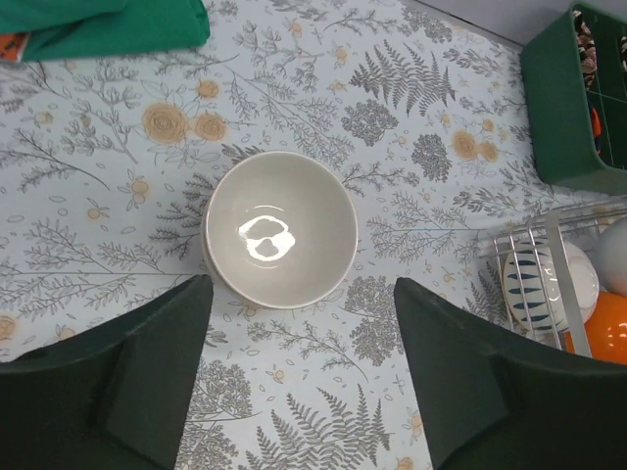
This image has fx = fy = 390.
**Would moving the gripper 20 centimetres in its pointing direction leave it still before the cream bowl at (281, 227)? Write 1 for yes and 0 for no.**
0

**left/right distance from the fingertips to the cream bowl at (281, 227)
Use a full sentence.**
Lining my fingers up with the cream bowl at (281, 227) takes a sideways move of 2 centimetres left.

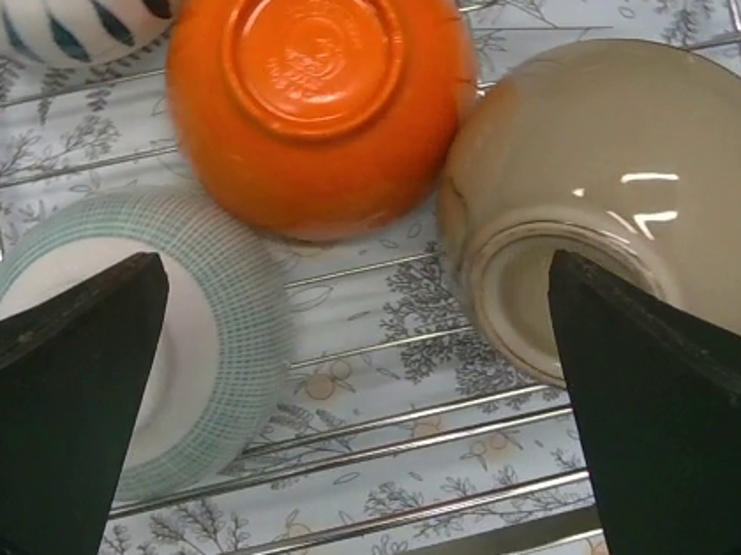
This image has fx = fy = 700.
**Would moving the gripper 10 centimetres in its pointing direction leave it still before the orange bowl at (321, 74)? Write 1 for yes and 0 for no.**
0

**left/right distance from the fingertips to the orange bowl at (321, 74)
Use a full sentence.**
Lining my fingers up with the orange bowl at (321, 74) takes a sideways move of 1 centimetre left.

